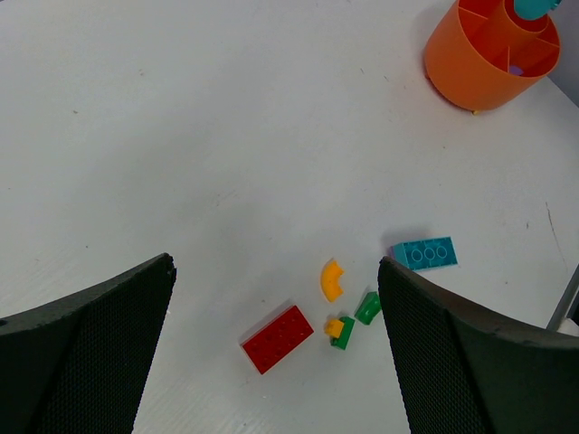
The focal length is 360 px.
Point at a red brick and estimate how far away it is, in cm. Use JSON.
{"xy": [278, 339], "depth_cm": 33.0}
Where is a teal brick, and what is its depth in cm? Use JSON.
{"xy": [425, 254], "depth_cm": 38.0}
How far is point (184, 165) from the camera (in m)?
0.372
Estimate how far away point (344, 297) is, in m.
0.379
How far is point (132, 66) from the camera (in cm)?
38.8
